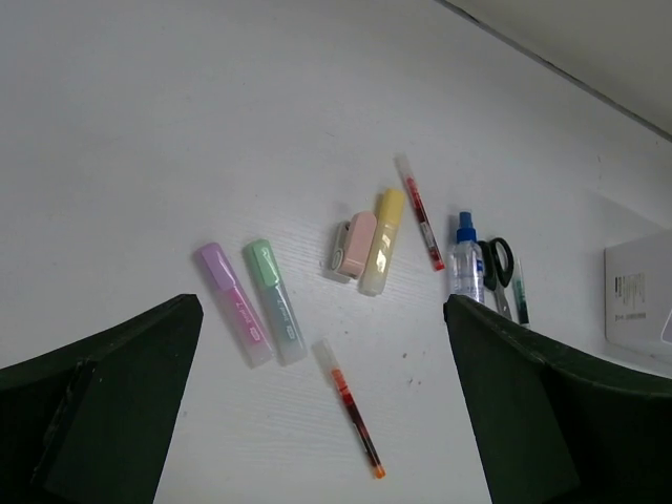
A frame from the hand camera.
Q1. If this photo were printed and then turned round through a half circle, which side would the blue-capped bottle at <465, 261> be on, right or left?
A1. left

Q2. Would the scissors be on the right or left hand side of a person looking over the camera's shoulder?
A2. right

